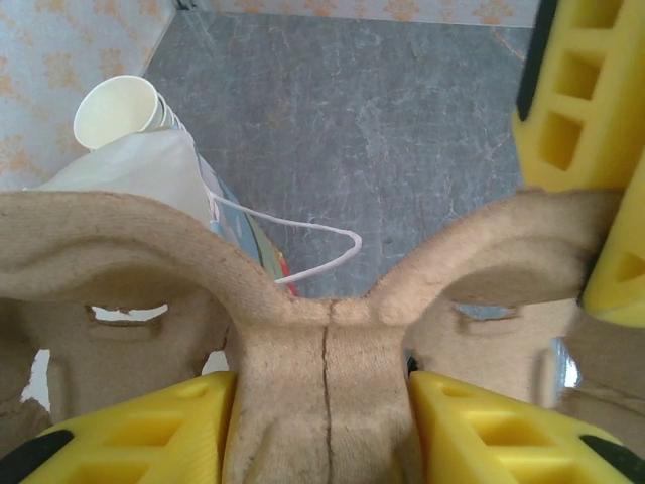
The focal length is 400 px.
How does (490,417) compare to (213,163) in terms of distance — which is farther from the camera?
(213,163)

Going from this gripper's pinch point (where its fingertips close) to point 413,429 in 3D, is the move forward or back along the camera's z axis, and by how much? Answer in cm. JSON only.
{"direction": "back", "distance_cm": 2.4}

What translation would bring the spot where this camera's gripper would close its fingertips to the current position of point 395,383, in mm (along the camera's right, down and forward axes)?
(12, -10, -25)

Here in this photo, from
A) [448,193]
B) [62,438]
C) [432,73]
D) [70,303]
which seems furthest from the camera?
[432,73]

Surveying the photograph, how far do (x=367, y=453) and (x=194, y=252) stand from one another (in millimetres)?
43

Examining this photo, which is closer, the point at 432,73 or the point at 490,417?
the point at 490,417

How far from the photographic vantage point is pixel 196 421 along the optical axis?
0.067 meters

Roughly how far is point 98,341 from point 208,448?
4.3 cm

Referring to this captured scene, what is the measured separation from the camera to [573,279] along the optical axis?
0.074 meters

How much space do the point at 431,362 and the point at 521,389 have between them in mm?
31

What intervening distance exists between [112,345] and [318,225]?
415mm

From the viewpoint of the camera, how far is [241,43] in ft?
2.143

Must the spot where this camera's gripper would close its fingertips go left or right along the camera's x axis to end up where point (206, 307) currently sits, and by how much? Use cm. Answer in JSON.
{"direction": "left", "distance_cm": 2.7}

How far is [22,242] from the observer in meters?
0.067

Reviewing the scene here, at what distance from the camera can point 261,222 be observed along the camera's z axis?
1.715 feet

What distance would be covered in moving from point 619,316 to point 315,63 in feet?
2.007

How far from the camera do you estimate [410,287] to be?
0.213 ft

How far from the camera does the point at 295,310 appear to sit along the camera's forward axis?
2.60 inches

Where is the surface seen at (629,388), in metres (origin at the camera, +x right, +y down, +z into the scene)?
(0.081, 0.038, 0.102)

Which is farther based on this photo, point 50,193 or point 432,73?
point 432,73

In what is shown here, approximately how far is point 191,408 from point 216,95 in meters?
0.626

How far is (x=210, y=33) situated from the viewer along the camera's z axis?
67.7 cm

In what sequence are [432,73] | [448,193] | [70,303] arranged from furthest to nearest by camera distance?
1. [432,73]
2. [448,193]
3. [70,303]

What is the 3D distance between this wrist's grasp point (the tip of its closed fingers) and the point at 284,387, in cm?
2.8

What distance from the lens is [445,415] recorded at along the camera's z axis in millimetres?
69

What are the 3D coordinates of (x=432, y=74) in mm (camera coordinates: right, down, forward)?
(163, -238, 556)

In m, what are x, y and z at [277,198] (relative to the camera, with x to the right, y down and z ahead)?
(-0.053, -0.060, 0.532)
